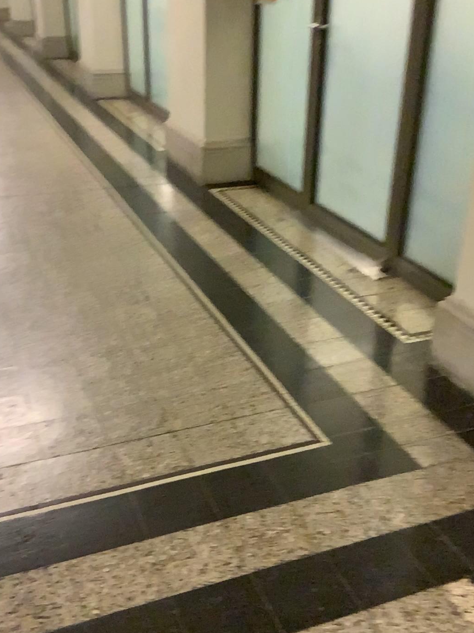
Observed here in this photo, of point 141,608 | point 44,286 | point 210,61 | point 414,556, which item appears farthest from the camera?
point 210,61

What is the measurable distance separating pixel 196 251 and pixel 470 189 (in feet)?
5.45

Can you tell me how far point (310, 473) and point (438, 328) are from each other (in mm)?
823

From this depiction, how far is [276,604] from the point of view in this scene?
1694 mm

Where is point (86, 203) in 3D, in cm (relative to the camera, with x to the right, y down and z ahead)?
(-92, -69, 448)

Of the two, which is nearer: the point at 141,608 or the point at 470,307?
the point at 141,608

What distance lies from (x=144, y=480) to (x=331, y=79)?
8.98 ft

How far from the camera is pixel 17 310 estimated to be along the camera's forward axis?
3113 millimetres

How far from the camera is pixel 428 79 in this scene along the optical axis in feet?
10.5

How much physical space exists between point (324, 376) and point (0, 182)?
3.19 meters

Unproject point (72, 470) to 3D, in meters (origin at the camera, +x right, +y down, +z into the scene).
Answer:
(-0.48, 0.45, 2.14)

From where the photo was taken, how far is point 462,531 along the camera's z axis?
6.26 feet

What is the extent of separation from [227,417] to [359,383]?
0.52 metres

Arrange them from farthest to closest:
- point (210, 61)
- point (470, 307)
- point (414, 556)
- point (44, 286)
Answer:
point (210, 61) → point (44, 286) → point (470, 307) → point (414, 556)

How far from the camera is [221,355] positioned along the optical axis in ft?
9.09

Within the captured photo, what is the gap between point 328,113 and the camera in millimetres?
4131

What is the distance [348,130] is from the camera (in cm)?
385

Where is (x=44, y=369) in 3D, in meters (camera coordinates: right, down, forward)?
(-0.69, 0.19, 2.66)

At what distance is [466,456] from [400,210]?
1.55m

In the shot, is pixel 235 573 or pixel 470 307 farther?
pixel 470 307

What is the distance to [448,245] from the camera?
3.13 m

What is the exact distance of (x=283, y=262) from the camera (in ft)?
12.1
